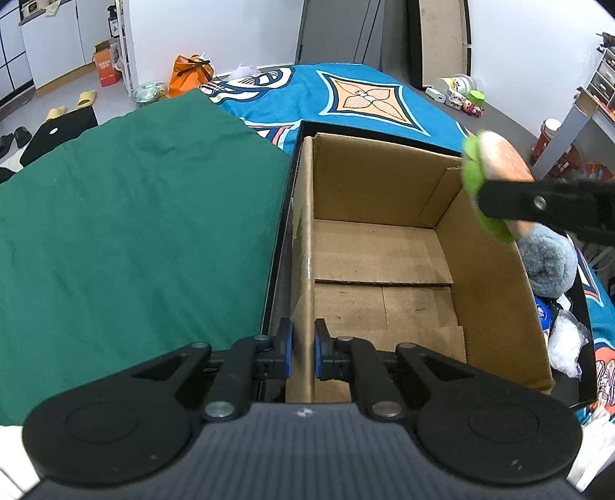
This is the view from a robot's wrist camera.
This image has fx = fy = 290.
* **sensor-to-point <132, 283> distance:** 22.6 centimetres
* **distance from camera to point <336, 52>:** 115.5 centimetres
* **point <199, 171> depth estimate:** 31.0 centimetres
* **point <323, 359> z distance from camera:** 9.8 centimetres
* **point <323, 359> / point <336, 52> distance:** 150.2 centimetres
